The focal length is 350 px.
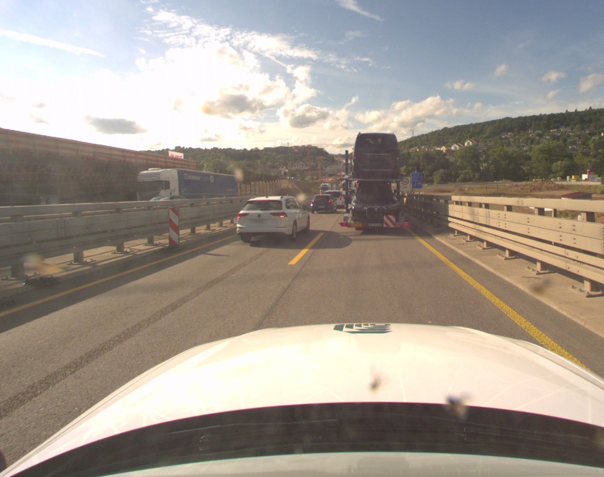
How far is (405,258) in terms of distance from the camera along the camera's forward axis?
7.79 metres

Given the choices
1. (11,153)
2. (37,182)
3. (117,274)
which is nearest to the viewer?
(117,274)

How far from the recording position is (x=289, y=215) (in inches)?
431

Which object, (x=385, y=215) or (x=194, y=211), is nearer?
(x=385, y=215)

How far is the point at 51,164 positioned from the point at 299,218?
27124 mm

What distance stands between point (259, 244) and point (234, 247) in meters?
0.75

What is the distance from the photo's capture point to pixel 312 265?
7.56 metres

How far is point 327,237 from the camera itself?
12143 millimetres

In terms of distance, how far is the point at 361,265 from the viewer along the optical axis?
7.28 metres

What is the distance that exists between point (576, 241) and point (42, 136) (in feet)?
107

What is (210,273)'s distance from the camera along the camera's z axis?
721 centimetres

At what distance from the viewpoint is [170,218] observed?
10523 mm

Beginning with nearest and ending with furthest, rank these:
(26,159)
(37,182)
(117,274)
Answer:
(117,274) → (26,159) → (37,182)

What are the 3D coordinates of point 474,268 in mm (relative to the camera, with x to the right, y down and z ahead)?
(3382, 609, 6450)

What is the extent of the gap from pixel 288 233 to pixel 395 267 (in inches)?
185

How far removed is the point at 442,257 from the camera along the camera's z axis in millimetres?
7701

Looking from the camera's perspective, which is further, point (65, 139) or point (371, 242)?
point (65, 139)

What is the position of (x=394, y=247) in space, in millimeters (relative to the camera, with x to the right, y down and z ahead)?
(2601, 252, 9491)

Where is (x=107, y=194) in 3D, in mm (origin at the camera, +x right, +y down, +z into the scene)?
(-19231, -4637, 38487)

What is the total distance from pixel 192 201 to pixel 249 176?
61.0m

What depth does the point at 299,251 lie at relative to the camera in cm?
938

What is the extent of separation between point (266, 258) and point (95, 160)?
1151 inches

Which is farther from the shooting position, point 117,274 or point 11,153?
point 11,153
